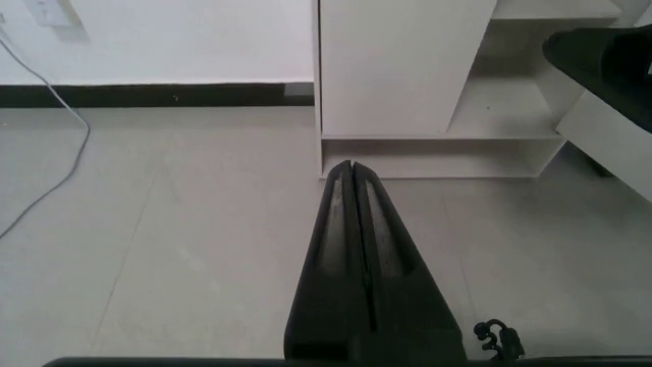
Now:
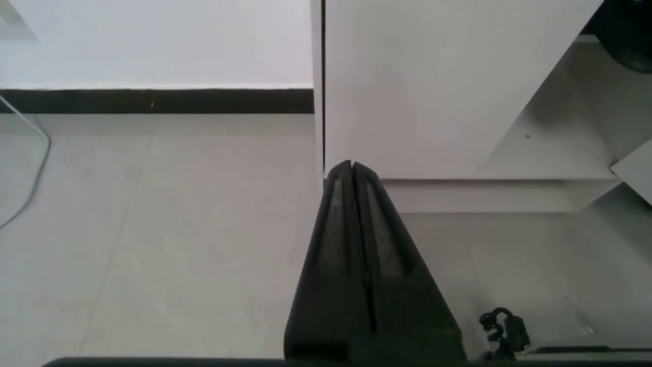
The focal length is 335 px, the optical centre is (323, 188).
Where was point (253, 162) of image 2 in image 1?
[261, 142]
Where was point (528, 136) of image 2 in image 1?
[488, 107]
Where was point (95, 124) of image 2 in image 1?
[128, 115]
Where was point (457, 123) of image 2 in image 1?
[422, 82]
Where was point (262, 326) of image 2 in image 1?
[270, 265]
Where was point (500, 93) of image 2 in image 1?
[451, 54]
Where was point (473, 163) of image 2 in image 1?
[440, 122]
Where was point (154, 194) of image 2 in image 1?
[178, 167]
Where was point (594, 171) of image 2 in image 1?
[542, 132]
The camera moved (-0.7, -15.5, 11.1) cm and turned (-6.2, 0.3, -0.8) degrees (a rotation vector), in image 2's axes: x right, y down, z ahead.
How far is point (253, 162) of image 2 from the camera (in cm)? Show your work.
Match in image 1: (261, 142)
Lens distortion: small
With the camera's turn undone = (261, 142) rotated by (6.2, -0.3, 0.8) degrees = (259, 103)
Shift in y = 103 - 162 = -59 px
Pixels from centre = 103 - 188 = -85 px
Depth = (focal length * move down - pixels from centre * move ahead) / shift = (335 * (-15.5) - (-85) * 11.1) / (-59) = (-5192.5 - (-943.5)) / (-59) = -4249 / (-59) = 72.0 cm
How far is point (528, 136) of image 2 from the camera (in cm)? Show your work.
Match in image 1: (488, 107)
Lens distortion: small
With the camera's turn undone = (488, 107) rotated by (6.2, -0.3, 0.8) degrees = (493, 70)
Shift in y = 70 - 136 = -66 px
Pixels from centre = 70 - 188 = -118 px
Depth = (focal length * move down - pixels from centre * move ahead) / shift = (335 * (-15.5) - (-118) * 11.1) / (-66) = (-5192.5 - (-1309.8)) / (-66) = -3882.7 / (-66) = 58.8 cm
